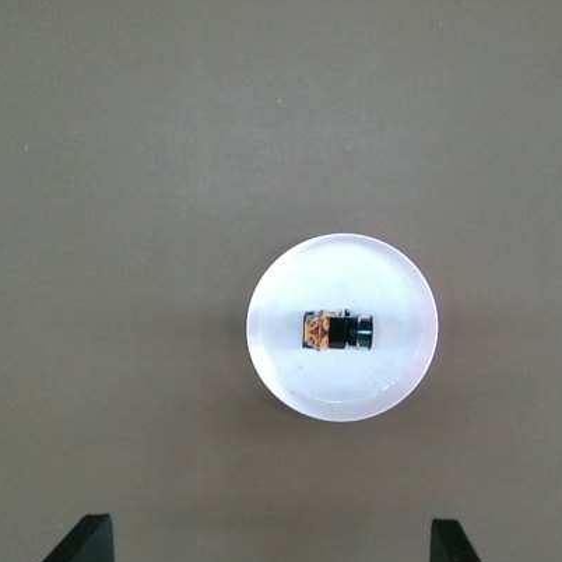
Distance of the plate from the lens?
Answer: That's 525 mm.
the plate how wide
Answer: 185 mm wide.
